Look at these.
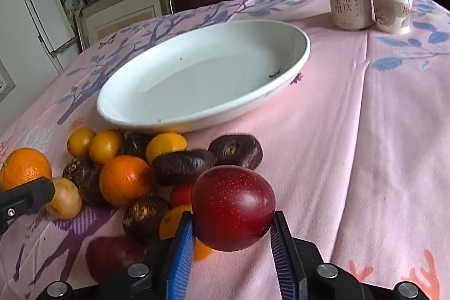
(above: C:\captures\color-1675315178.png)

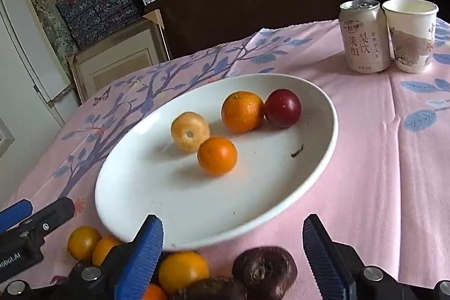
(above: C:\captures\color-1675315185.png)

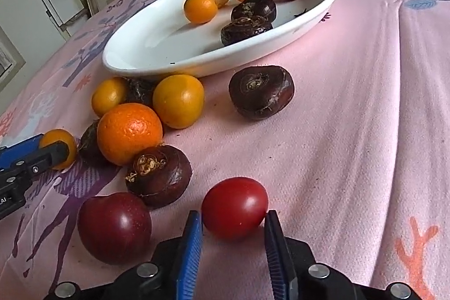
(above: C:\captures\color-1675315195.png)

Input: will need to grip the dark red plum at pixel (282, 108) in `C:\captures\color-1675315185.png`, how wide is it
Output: 3.7cm or so.
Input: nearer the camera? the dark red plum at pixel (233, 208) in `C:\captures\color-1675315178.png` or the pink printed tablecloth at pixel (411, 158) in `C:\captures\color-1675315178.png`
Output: The dark red plum is in front.
